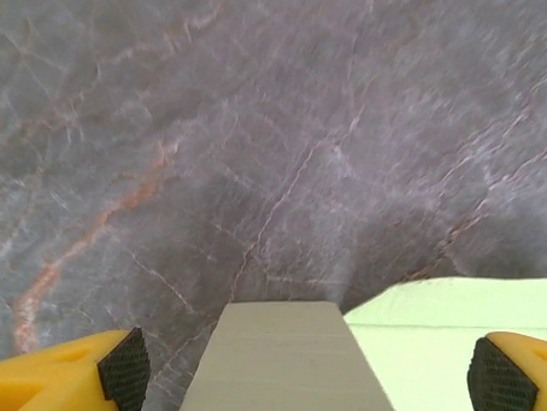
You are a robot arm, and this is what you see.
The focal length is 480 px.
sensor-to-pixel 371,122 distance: 7 inches
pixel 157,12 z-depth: 7 inches
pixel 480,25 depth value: 7 inches
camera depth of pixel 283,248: 7 inches
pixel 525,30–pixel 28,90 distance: 8 inches
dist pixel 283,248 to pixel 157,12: 4 inches
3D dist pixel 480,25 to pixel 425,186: 3 inches
